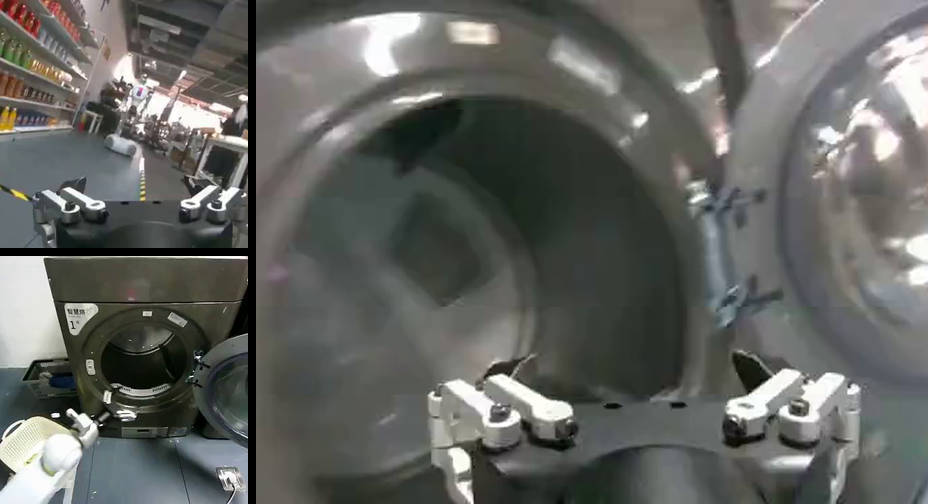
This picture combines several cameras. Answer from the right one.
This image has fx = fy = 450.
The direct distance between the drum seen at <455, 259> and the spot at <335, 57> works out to 0.722 meters.
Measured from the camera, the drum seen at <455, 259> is 1.024 meters away.
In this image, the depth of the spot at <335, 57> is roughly 0.329 meters.
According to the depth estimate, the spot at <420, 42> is 0.361 meters from the camera.
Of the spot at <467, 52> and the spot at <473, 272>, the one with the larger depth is the spot at <473, 272>.
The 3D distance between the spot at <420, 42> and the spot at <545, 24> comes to 0.115 meters.
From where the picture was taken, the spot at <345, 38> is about 0.332 meters away.
